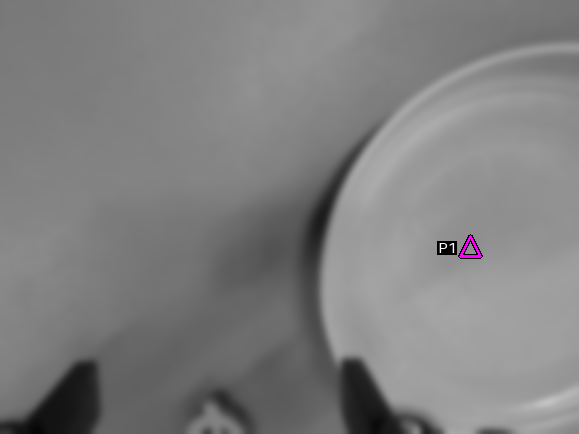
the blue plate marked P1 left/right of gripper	Right
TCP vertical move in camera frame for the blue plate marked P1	Up
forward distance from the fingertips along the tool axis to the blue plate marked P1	4.4 centimeters
